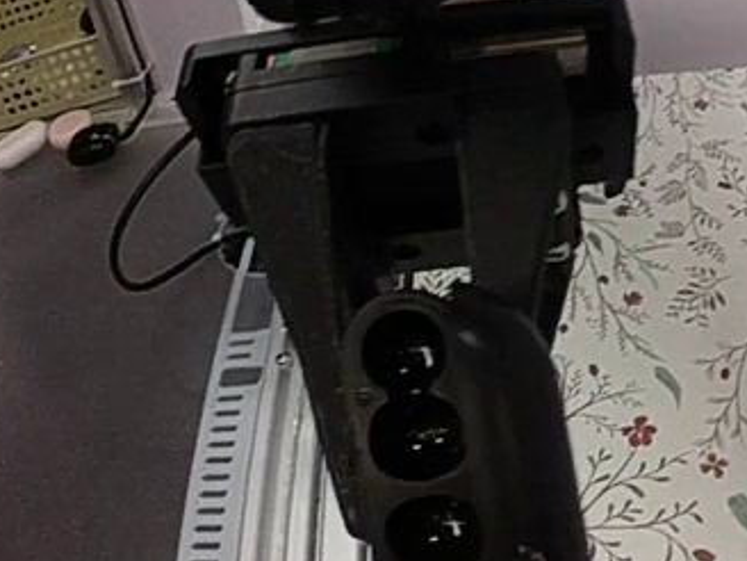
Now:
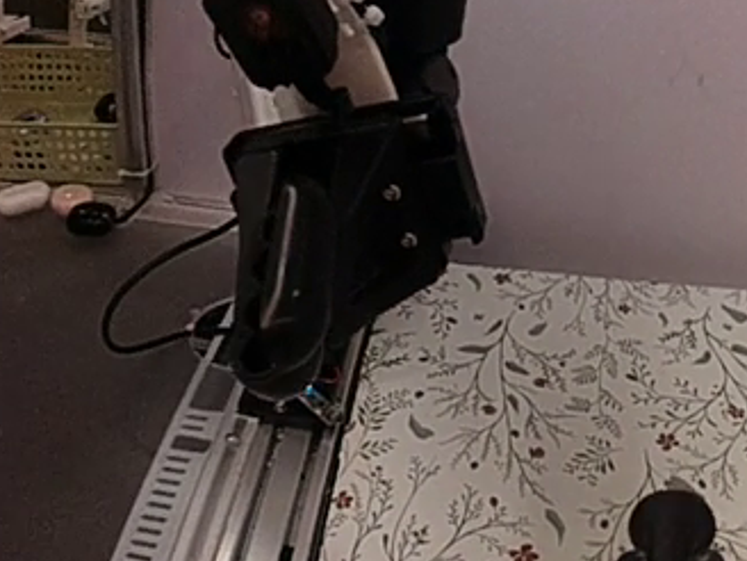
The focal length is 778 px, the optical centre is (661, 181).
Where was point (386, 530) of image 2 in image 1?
hidden
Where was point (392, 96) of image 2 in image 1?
moved
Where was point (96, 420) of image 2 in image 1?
[135, 375]
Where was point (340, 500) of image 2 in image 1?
hidden
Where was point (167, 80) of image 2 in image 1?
out of view
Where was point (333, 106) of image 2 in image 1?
moved
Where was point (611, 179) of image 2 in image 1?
out of view
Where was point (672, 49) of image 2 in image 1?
out of view
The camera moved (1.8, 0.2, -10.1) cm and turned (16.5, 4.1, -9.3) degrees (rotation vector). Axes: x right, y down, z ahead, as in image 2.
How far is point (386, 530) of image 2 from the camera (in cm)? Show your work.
Same point in image 1: hidden, so can't triangulate
Estimated depth ≈ 45.1 cm
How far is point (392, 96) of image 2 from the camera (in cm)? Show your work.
Same point in image 1: it moved, so can't triangulate
Estimated depth ≈ 30.2 cm
